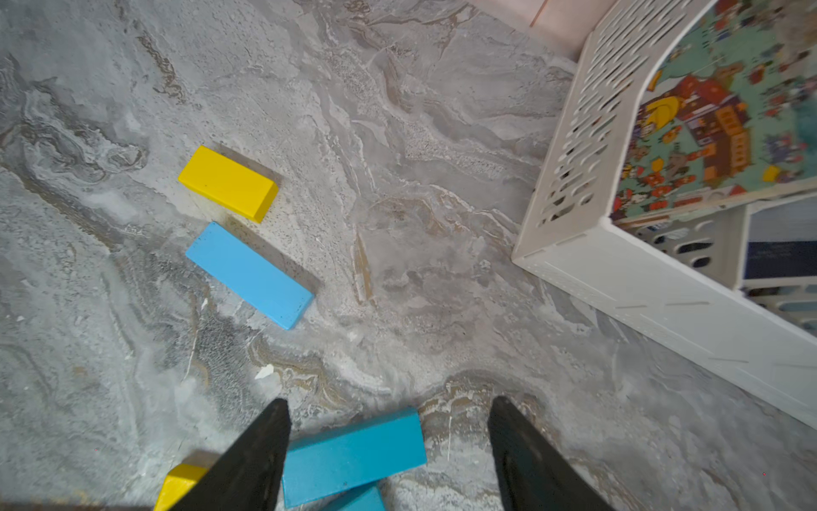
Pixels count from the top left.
The long yellow block @ (214, 176) is on the left or the right of the end effector? -> left
The teal block @ (338, 460) is on the left or the right of the end effector? -> left
The blue bar @ (225, 258) is on the left or the right of the end effector? -> left
What is the up/down distance the TCP must travel in the tool frame to align with the teal block @ (338, 460), in cm? Leave out the unit. Count down as positive. -> 10.2
